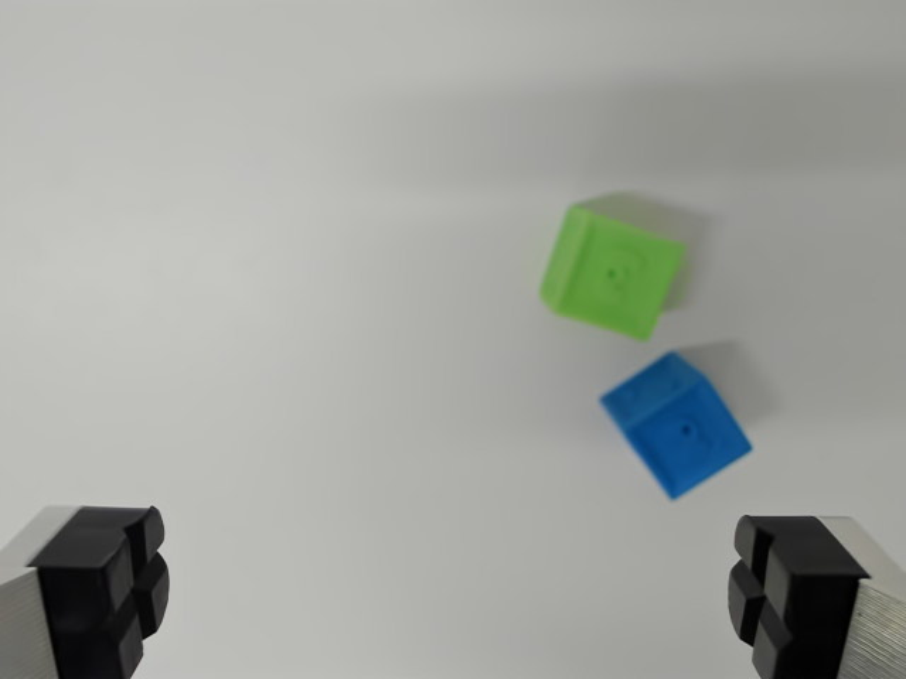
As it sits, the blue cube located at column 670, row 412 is 52 mm tall.
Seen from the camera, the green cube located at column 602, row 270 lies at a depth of 375 mm.
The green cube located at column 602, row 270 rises 52 mm from the table.
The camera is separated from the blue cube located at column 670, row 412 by 395 mm.
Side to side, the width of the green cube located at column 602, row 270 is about 66 mm.
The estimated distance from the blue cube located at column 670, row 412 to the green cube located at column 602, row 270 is 88 mm.
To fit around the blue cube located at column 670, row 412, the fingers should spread 54 mm.
